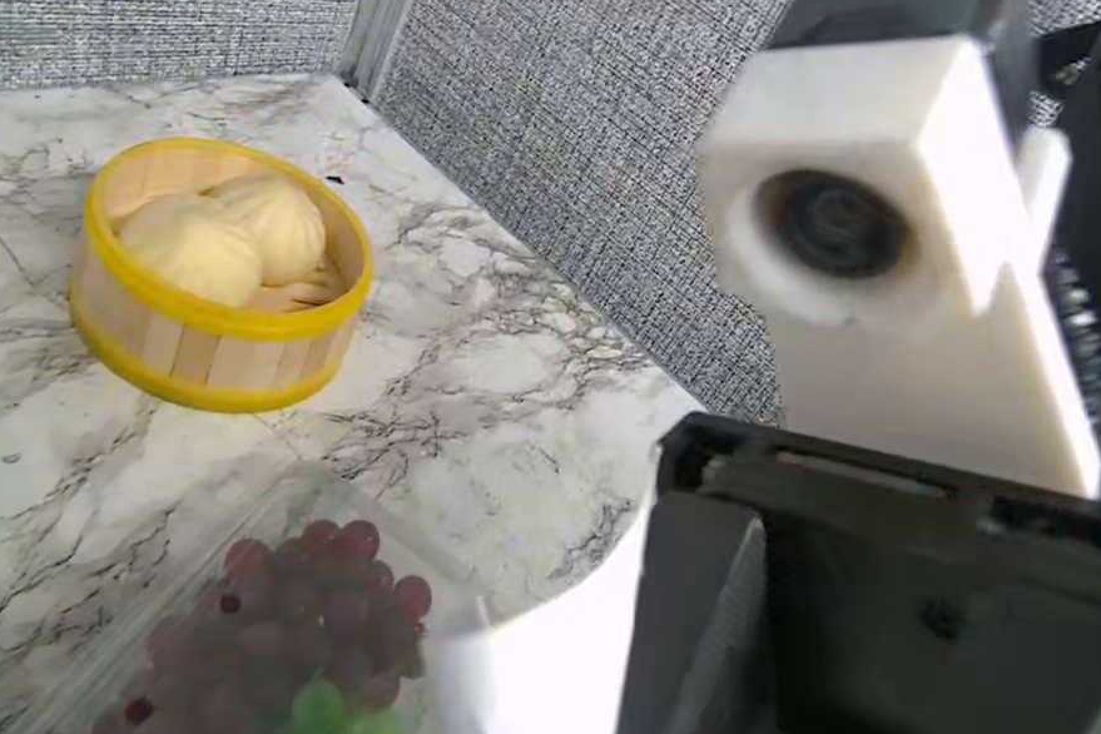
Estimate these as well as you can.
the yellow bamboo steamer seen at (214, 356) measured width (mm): 143
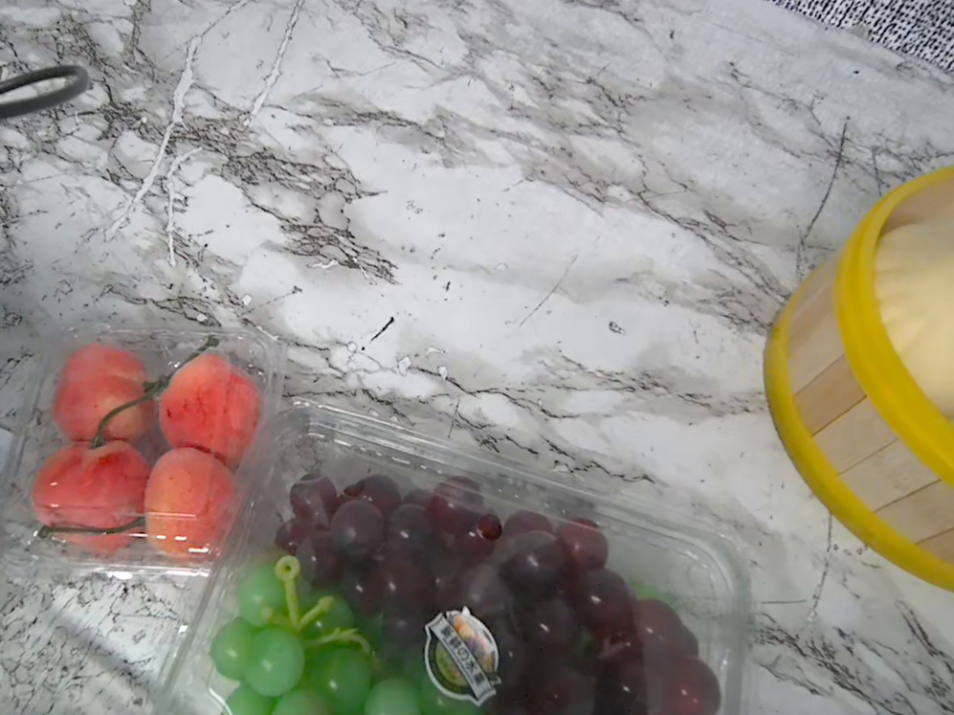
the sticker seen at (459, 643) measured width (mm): 21
